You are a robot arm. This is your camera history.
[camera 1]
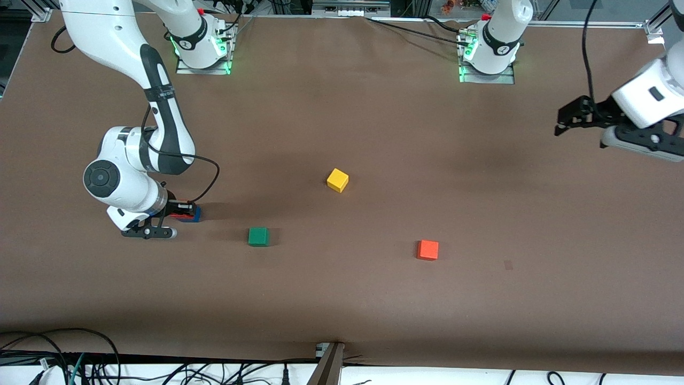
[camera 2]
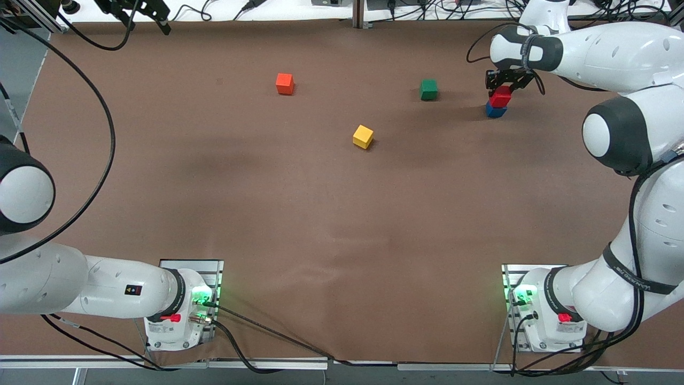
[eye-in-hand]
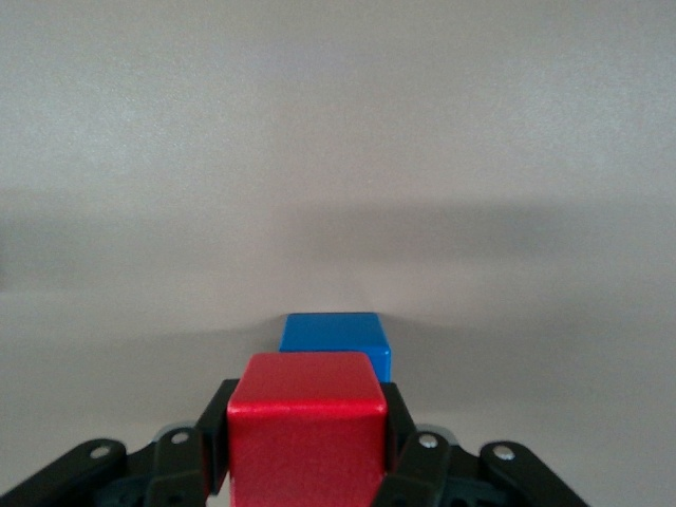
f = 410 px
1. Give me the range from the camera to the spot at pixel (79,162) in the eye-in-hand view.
20 centimetres from the camera.
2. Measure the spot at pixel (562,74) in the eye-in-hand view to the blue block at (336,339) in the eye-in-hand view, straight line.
That's roughly 17 centimetres.
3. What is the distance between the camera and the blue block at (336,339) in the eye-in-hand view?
Roughly 19 centimetres.
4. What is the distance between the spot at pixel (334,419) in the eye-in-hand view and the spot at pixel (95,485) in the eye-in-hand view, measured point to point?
Straight line: 7 centimetres.
